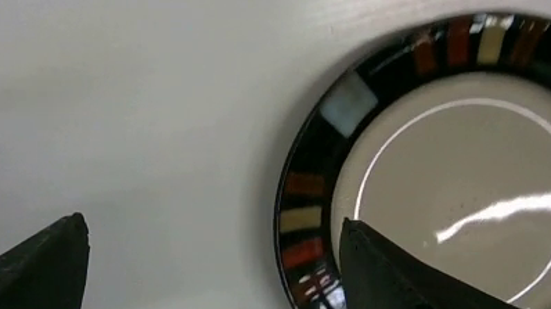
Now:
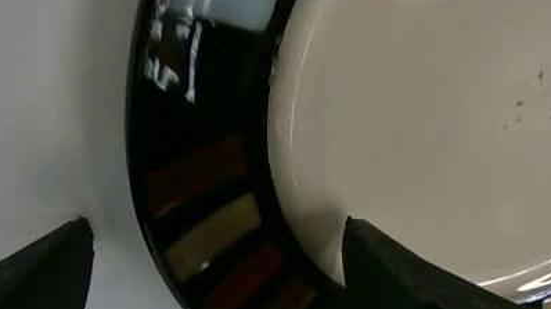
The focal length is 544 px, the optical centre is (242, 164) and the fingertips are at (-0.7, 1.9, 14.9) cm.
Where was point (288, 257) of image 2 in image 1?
[325, 250]
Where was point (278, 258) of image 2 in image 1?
[320, 248]
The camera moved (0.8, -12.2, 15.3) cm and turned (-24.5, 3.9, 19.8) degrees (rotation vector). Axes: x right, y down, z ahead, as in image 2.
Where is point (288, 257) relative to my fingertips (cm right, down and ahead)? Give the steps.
Same point in image 1: (325, 250)
Lens distortion: small
Without the rotation = (325, 250) rotated by (24.5, -3.9, -19.8) degrees = (273, -10)
Shift in y = -10 - 257 = -267 px
Pixels from centre = -10 - 164 = -174 px
Depth = (focal length · move down - pixels from centre · move ahead) / shift = (544 · (-12.2) - (-174) · 15.3) / (-267) = (-6636.8 - (-2662.2)) / (-267) = -3974.6 / (-267) = 14.9 cm
Right of the camera = (x - centre x) · depth / focal length = (288 - 242) · 14.9 / 544 = 1.3 cm
Down from the camera = (y - centre y) · depth / focal length = (257 - 164) · 14.9 / 544 = 2.5 cm
Offset = (right, down, depth) - fingertips = (1.3, 2.5, 14.9) - (-0.7, 1.9, 14.9) = (2.0, 0.6, 0.0) cm
If I closed now, would that point be between the fingertips? yes
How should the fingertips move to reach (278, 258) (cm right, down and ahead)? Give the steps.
Same point in image 1: (320, 248)
Lens distortion: small
Without the rotation = (320, 248) rotated by (24.5, -3.9, -19.8) degrees = (268, -11)
Shift in y = -11 - 258 = -269 px
Pixels from centre = -11 - 164 = -175 px
Depth = (focal length · move down - pixels from centre · move ahead) / shift = (544 · (-12.2) - (-175) · 15.3) / (-269) = (-6636.8 - (-2677.5)) / (-269) = -3959.3 / (-269) = 14.7 cm
Right of the camera = (x - centre x) · depth / focal length = (278 - 242) · 14.7 / 544 = 1.0 cm
Down from the camera = (y - centre y) · depth / focal length = (258 - 164) · 14.7 / 544 = 2.5 cm
Offset = (right, down, depth) - fingertips = (1.0, 2.5, 14.7) - (-0.7, 1.9, 14.9) = (1.7, 0.6, -0.2) cm
If I closed now, would that point be between the fingertips? yes
